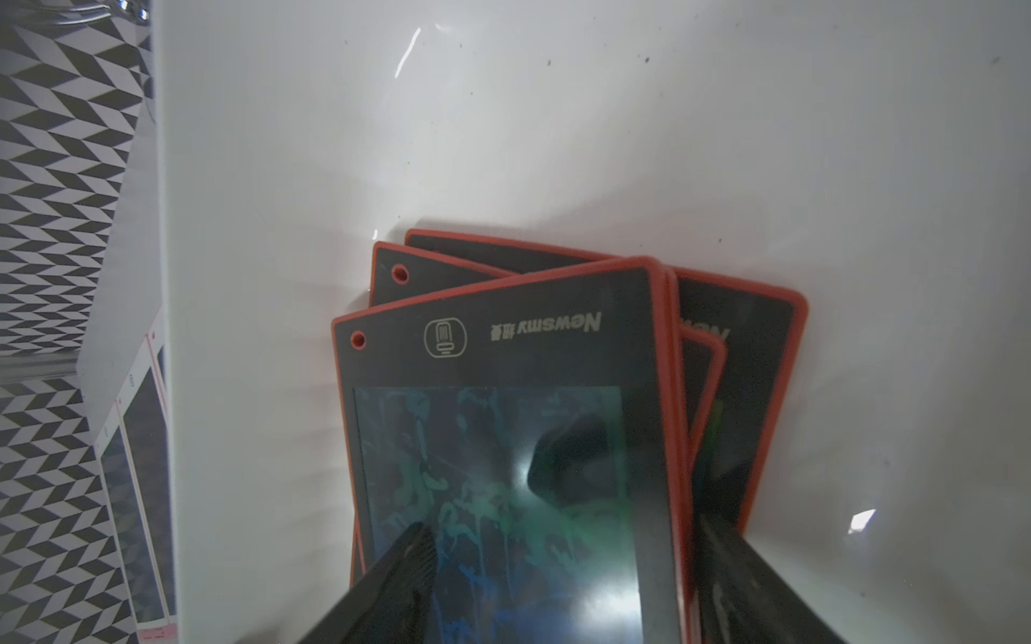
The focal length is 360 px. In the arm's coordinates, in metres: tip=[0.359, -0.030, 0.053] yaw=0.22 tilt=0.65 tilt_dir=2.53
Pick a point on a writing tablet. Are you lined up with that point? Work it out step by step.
Writing tablet: pixel (490, 474)
Where the gripper would land if it went straight down: (534, 529)
Gap right in the image ≈ -0.015 m
Gap up in the image ≈ 0.012 m
Image right, in the arm's axes = (cos(yaw), sin(yaw)) = (cos(0.22), sin(0.22)) = (0.976, 0.218)
Image up, in the arm's axes = (-sin(yaw), cos(yaw)) = (-0.218, 0.976)
Move = gap right · image right + gap up · image up = -0.015 · (0.976, 0.218) + 0.012 · (-0.218, 0.976) = (-0.017, 0.008) m
New position = tip + move = (0.359, -0.030) + (-0.017, 0.008) = (0.342, -0.022) m
Length of the move = √((-0.017)² + 0.008²) = 0.019 m
Lined up (within 0.02 m)? 0.019 < 0.02, so yes
